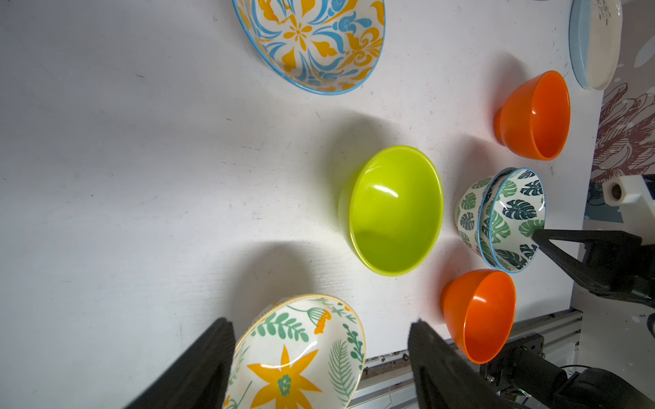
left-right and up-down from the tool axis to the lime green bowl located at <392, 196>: right by 7.5 centimetres, down by 2.2 centimetres
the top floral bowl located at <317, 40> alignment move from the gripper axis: left by 0.6 centimetres, up by 11.6 centimetres
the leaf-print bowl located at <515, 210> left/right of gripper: right
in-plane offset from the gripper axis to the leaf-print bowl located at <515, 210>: right by 26.0 centimetres, down by 6.4 centimetres
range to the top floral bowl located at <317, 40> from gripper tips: 22.5 centimetres
